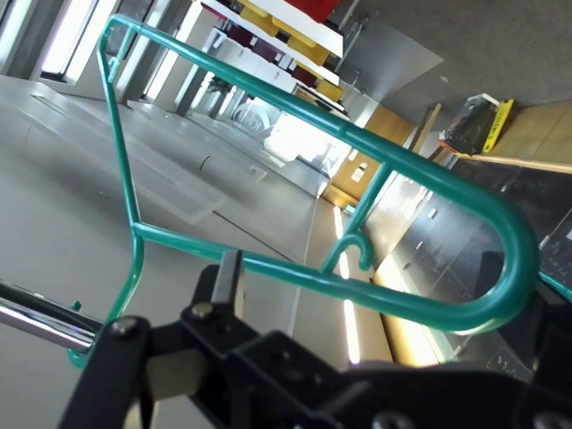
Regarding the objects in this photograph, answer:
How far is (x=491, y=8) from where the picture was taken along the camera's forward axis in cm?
312.0

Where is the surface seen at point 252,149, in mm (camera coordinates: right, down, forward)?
(-646, -1243, 8184)

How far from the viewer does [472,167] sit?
505.9cm

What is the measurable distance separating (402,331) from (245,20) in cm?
364.8

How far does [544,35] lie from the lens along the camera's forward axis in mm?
3071

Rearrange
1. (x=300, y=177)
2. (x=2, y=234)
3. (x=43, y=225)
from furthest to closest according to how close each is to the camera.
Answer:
(x=300, y=177)
(x=43, y=225)
(x=2, y=234)

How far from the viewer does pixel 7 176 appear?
10.476ft

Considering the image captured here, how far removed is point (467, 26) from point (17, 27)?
15.783 feet

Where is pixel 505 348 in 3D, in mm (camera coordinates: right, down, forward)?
(1351, 827, 2699)

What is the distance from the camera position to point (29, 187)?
324.3 centimetres

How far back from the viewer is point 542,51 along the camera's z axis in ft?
10.844

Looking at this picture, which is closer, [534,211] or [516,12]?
[516,12]

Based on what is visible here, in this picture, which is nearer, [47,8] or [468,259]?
[468,259]

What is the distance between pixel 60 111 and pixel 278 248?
2756 mm

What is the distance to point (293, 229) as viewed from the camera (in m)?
6.530

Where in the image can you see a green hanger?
[338, 128]

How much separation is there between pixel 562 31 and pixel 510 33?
1.676ft

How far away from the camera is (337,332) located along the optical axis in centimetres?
386.9
